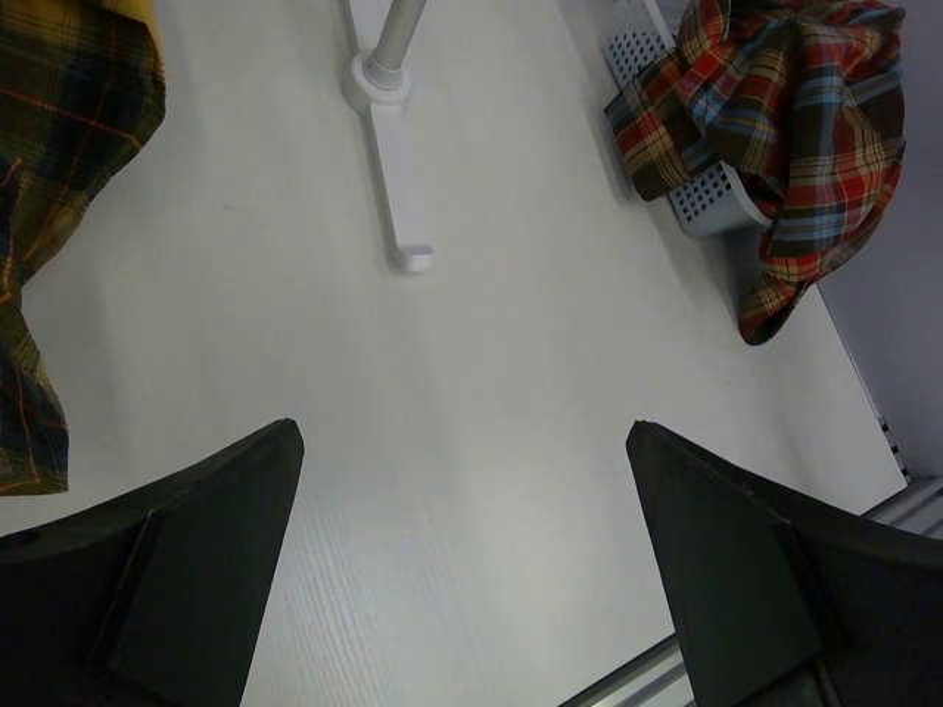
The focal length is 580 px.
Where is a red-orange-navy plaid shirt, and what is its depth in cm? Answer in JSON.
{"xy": [781, 89], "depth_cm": 51.1}
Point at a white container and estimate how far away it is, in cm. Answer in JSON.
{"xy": [712, 205], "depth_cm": 60.1}
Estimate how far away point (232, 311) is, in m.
0.410
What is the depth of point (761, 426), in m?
0.622
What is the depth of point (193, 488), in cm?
9.5
